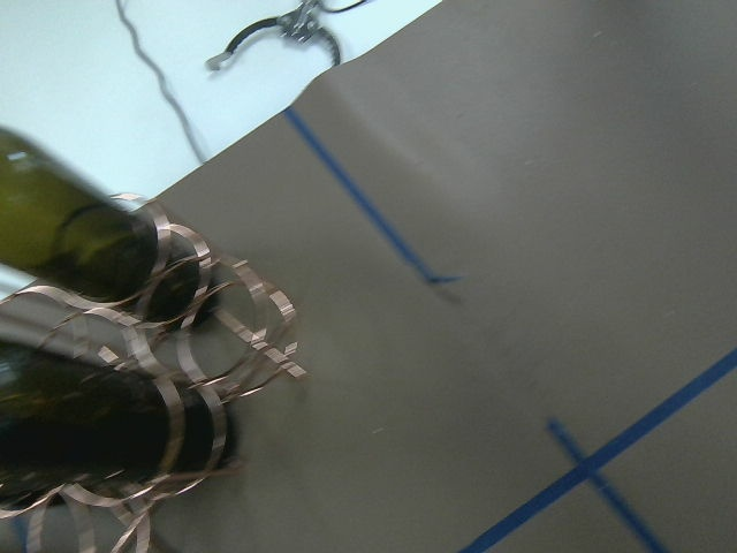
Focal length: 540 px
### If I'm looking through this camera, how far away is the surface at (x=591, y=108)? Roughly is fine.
Maybe 45 cm.

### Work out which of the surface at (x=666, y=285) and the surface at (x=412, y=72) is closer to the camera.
I'd say the surface at (x=666, y=285).

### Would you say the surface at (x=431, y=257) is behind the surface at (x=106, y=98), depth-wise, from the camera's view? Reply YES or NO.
NO

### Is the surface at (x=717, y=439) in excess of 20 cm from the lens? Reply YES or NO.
YES

